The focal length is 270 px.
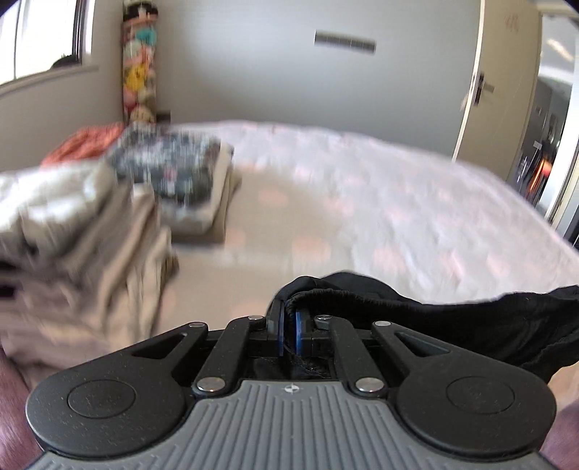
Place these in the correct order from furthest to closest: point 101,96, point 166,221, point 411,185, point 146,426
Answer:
point 101,96, point 411,185, point 166,221, point 146,426

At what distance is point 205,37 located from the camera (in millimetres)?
1455

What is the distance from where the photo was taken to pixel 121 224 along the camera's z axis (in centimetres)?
27.6

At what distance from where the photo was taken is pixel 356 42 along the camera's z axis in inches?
58.01

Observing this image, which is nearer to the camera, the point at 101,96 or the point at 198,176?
the point at 198,176

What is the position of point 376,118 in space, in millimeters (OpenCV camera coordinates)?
(632, -904, 1769)

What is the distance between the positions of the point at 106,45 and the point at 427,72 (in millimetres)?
2296

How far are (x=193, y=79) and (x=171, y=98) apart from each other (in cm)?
23.7

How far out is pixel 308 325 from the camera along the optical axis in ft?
0.363

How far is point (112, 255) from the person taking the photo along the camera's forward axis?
0.257m

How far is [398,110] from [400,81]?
0.226 metres

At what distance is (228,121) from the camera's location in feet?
6.107

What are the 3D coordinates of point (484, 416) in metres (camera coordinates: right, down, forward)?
(0.044, 0.040, 0.039)

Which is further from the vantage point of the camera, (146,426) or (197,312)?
(197,312)

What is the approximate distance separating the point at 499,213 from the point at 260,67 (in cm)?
172.6

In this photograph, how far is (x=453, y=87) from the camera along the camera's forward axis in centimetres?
150.6

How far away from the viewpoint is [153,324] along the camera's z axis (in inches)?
12.50

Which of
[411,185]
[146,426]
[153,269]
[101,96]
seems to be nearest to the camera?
[146,426]

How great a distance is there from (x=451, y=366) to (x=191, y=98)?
2178mm

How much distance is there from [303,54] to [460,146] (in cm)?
134.5

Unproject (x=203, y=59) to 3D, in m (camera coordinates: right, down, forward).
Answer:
(-0.629, -1.328, 1.561)

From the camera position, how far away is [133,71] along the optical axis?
1.391 m

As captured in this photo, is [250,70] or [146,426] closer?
[146,426]
